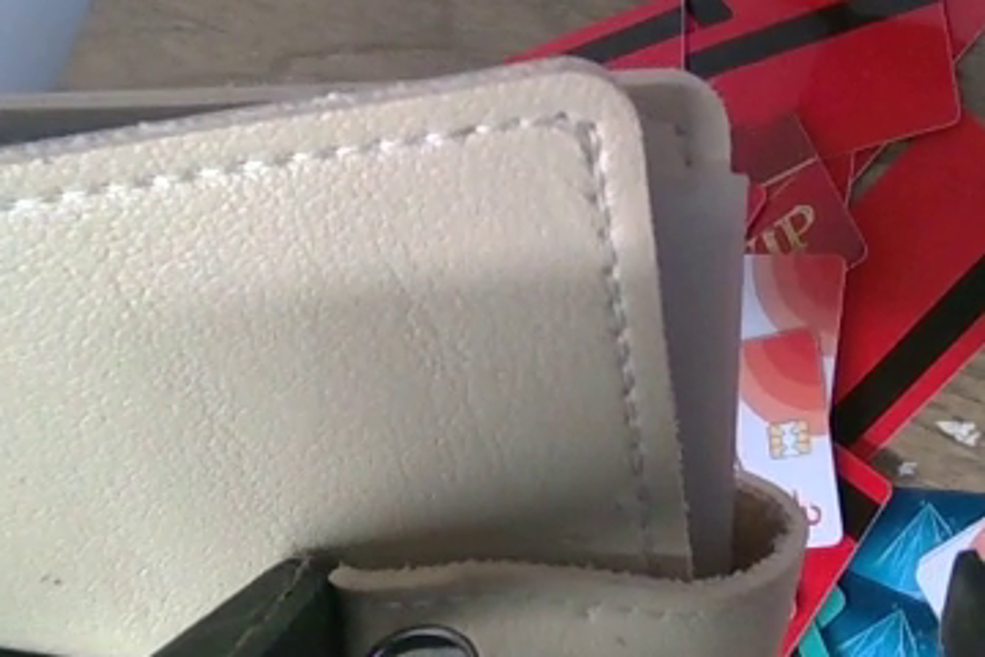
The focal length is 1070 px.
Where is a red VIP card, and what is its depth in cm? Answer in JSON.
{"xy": [967, 228], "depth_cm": 27.6}
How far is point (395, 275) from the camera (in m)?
0.07
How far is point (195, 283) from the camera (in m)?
0.07
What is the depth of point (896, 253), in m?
0.28
